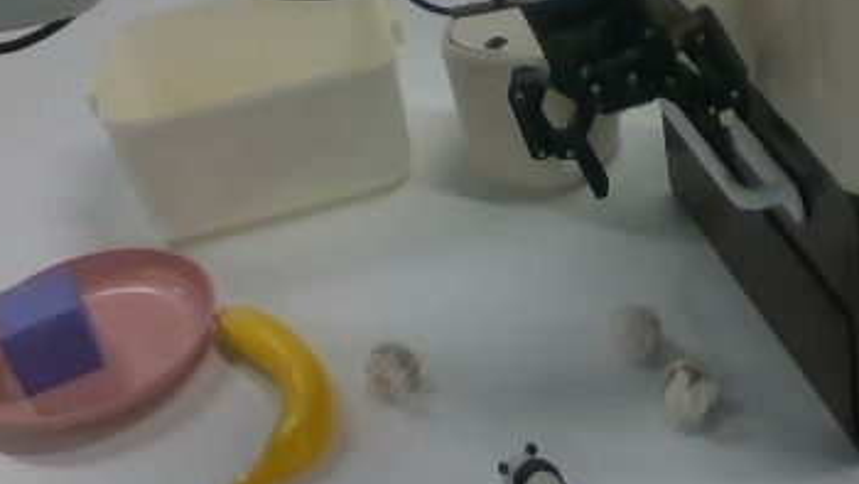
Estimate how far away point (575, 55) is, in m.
0.904
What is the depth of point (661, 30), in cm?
93.7
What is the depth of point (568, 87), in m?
0.949
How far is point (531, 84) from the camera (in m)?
0.958
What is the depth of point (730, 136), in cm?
96.5
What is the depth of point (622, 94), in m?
0.948
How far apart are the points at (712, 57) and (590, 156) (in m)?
0.119
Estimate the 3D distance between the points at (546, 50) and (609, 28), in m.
0.046
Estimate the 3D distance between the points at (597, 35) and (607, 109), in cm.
7.5
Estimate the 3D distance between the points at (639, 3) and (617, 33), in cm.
2.5
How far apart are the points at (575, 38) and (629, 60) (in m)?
0.051
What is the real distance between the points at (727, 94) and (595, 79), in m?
0.084
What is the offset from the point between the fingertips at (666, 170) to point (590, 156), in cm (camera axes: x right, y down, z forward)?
-5.1, -1.0, -0.1
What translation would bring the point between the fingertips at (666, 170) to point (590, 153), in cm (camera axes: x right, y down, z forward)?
-5.1, -1.1, 0.1
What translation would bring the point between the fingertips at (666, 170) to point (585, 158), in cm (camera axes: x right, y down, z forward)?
-5.4, -0.8, -1.2
